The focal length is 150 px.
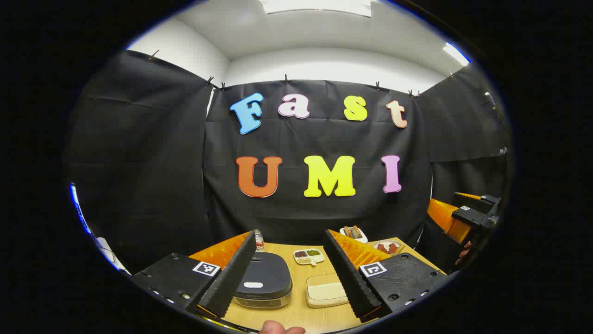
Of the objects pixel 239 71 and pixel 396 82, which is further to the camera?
pixel 239 71

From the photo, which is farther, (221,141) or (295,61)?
(295,61)

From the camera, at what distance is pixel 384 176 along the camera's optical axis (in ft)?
2.790

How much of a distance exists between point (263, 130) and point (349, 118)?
0.600 m

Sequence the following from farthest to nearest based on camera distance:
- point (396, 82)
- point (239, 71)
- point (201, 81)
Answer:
point (239, 71), point (396, 82), point (201, 81)

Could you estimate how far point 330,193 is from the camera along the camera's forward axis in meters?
0.906

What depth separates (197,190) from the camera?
856mm

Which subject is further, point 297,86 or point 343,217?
point 297,86

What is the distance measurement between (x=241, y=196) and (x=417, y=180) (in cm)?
121.2

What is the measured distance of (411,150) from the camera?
80.0cm

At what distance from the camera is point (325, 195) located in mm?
901

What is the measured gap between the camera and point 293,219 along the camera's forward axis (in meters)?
0.881

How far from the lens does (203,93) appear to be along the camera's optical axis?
2.779 feet

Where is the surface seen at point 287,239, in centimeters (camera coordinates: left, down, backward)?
(4.9, 51.8, -85.9)

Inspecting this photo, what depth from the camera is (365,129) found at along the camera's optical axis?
914 millimetres

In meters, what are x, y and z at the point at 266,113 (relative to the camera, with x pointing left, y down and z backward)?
(0.207, -0.445, -0.981)

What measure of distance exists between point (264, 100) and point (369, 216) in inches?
46.76

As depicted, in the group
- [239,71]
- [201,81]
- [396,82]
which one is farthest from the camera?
[239,71]

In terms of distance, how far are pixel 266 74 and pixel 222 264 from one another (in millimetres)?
1506

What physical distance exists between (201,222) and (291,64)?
1721 millimetres

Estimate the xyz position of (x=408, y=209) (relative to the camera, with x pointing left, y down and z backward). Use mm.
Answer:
(-766, 312, -742)

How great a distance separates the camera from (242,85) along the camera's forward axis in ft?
3.267

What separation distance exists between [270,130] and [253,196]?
517 millimetres
